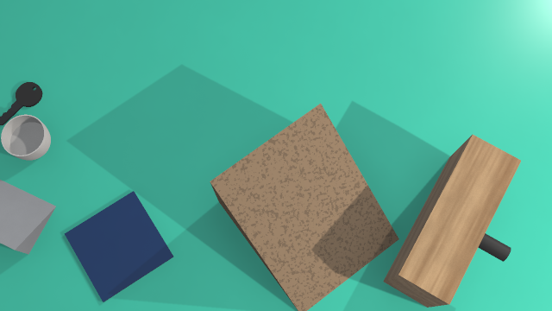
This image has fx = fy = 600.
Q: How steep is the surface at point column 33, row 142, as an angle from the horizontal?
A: 0 deg.
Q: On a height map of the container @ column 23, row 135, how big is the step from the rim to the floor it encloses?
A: 0.6 inches.
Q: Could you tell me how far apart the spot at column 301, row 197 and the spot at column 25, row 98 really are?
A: 11.3 inches.
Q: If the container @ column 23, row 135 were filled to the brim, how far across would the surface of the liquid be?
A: 1.5 inches.
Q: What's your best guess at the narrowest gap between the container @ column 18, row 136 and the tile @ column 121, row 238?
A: 3.0 inches.
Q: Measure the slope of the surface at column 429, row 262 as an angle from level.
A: 0 deg.
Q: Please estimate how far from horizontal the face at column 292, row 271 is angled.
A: 32 deg.
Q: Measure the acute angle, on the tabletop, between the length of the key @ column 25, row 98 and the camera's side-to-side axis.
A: 40 deg.
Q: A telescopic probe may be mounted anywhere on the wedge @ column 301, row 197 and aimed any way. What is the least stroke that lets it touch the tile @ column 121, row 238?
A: 2.4 inches.
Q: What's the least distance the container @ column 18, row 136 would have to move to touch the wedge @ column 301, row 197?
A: 6.6 inches.
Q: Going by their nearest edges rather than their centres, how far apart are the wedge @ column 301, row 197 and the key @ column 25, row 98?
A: 8.0 inches.
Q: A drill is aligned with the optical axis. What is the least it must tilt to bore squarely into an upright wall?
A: 74 deg.
